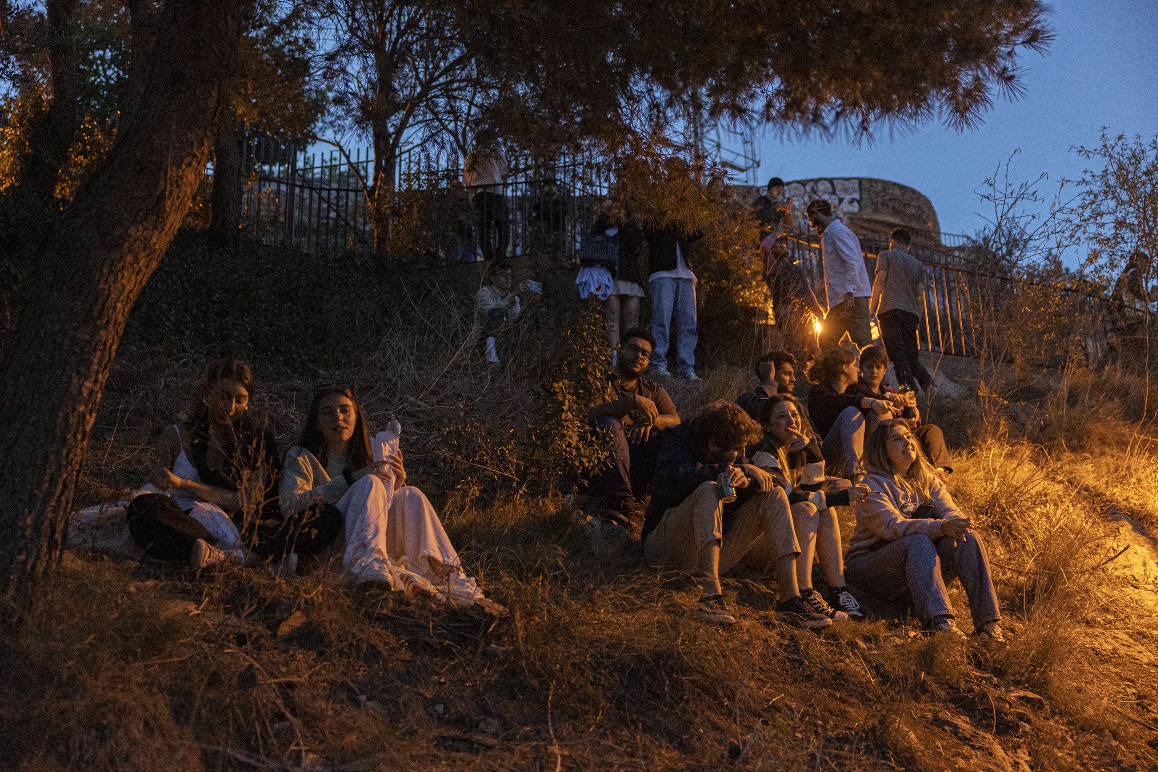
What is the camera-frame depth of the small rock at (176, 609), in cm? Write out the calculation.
Edges: (159, 610), (195, 605)
Physical size parallel to the image plane ~ 13.6 cm
Apparent size = sqrt((195 - 159)**2 + (610 - 605)**2) = 36 px
Focal length ~ 1050 px
Distance from the camera = focal length * physical size / apparent size = 1050 * 13.6 / 36 = 396.7 cm
